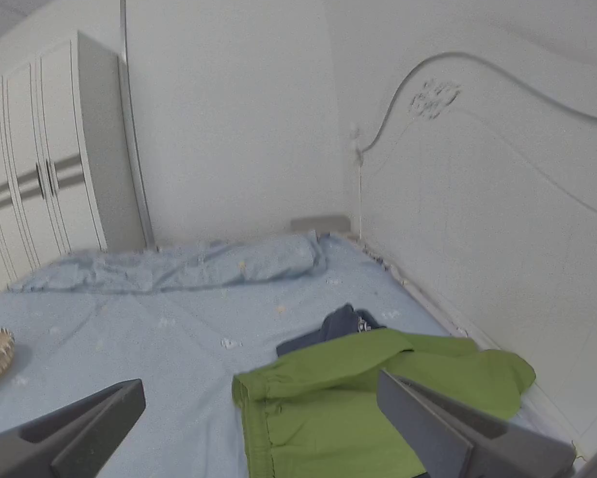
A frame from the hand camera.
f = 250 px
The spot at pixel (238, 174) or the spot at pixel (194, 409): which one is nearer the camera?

the spot at pixel (194, 409)

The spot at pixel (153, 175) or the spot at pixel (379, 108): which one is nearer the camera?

the spot at pixel (379, 108)

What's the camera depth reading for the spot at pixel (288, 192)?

approx. 1.84 meters

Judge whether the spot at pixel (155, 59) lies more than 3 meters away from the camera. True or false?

false

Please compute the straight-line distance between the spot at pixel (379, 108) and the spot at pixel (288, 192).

approx. 1.01 meters

